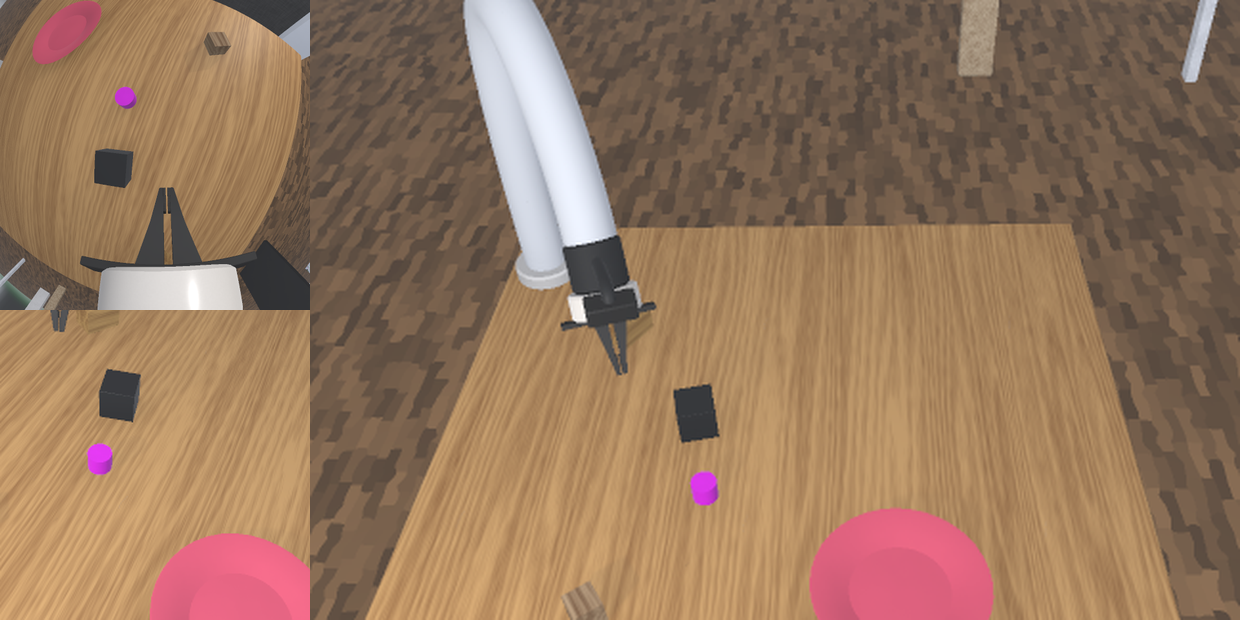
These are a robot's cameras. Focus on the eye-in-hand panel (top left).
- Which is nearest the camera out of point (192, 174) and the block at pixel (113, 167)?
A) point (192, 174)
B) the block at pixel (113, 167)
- B)
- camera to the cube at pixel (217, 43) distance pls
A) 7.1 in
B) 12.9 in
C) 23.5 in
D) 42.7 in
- A)
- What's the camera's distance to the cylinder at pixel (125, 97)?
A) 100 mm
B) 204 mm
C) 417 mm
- B)
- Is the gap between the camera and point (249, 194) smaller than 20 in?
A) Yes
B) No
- A)
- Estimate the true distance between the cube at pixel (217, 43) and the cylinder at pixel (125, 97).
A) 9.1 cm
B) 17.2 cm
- B)
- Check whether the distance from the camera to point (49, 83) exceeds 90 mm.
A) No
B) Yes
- B)
